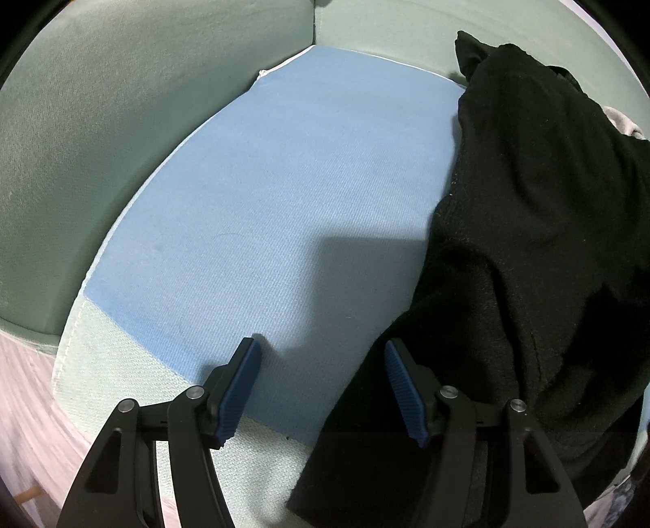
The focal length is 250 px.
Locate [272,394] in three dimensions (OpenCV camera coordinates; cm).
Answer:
(-2.7, 6.3, 12.0)

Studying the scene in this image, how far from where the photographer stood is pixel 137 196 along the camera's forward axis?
16.1 centimetres

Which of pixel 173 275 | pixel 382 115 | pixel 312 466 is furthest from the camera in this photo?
pixel 382 115

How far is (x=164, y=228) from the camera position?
15.1cm

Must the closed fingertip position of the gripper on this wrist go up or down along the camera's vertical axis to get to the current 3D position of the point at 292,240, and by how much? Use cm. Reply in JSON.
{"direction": "up", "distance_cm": 5.6}

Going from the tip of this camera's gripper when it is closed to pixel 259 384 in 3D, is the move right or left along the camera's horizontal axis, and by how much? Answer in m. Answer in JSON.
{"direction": "left", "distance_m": 0.034}

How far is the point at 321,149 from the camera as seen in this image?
0.581ft

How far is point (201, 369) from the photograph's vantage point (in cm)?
12.2

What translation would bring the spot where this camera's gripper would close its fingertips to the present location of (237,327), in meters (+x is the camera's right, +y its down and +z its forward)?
(-0.048, -0.006, 0.001)

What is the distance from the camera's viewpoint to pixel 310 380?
123 millimetres

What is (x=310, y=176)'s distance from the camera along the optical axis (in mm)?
167

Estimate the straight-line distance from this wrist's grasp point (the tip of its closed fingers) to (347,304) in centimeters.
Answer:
2.5

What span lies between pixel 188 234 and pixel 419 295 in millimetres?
151

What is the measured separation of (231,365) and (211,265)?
74 mm

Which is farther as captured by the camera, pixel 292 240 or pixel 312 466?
pixel 292 240

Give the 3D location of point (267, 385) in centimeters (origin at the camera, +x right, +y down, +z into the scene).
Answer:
(-3.0, 5.8, 12.2)

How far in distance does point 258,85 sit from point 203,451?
12.33 inches

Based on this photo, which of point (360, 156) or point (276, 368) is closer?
point (276, 368)

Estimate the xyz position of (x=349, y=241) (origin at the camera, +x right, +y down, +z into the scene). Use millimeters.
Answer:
(16, -21, 151)

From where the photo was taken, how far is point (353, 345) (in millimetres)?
131

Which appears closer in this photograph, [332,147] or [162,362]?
[162,362]

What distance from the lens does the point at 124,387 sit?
0.387 feet

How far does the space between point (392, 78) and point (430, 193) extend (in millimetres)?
188

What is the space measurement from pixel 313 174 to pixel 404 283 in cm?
9.7

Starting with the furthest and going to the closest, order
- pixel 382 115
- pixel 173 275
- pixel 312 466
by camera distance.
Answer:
pixel 382 115 → pixel 173 275 → pixel 312 466

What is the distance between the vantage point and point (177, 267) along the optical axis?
0.142 meters

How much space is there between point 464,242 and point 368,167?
89 mm
